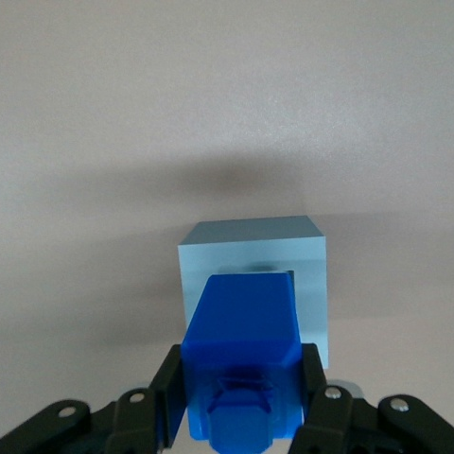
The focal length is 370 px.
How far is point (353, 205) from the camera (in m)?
0.30
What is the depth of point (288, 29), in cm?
27.1
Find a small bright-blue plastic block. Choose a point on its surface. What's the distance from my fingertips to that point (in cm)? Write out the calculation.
Where the fingertips would meet: pixel (247, 352), depth ≈ 15.5 cm
Small bright-blue plastic block: pixel (241, 345), depth ≈ 13.2 cm
Forward = object depth − fingertip depth = 13.2 − 15.5 = -2.3 cm
Right of the fingertips ≈ -0.1 cm
Down from the fingertips ≈ -1.1 cm
Straight-line distance = √(forward² + right² + down²) = √((-2.3)² + (-0.1)² + (-1.1)²) = 2.6 cm
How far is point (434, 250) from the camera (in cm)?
30.7
